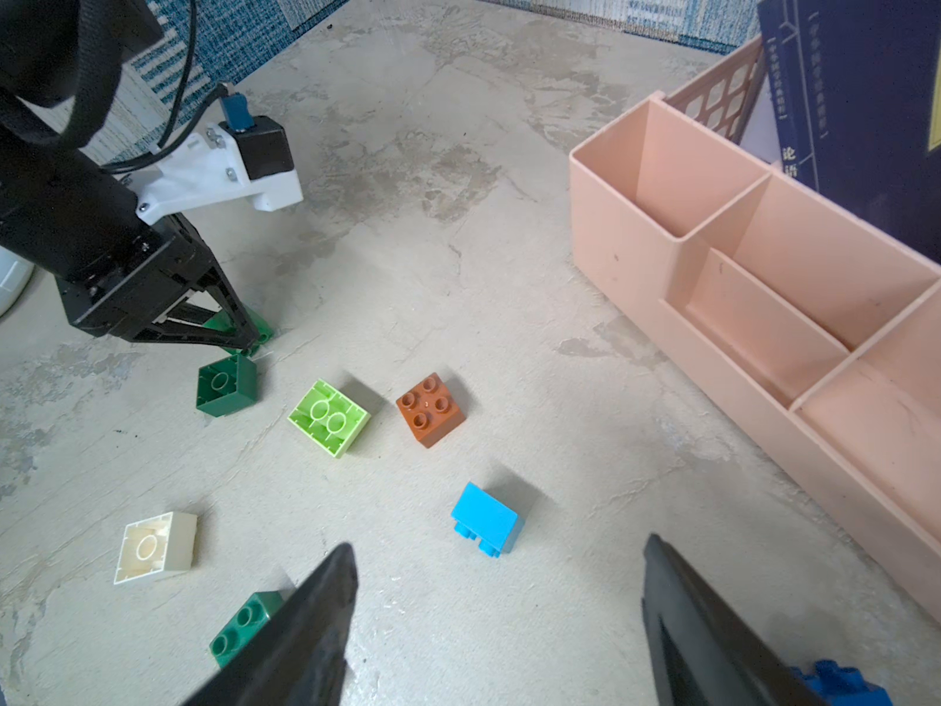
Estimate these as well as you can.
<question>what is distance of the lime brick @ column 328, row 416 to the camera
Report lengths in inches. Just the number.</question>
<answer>10.2</answer>
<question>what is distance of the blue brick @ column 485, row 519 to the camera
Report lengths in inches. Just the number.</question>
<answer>8.1</answer>
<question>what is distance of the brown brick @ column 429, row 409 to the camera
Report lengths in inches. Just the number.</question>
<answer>9.9</answer>
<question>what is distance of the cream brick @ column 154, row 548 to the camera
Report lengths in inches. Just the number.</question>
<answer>9.7</answer>
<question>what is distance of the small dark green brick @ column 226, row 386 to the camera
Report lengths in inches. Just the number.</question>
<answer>11.2</answer>
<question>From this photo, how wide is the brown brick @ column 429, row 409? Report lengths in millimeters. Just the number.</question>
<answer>32</answer>
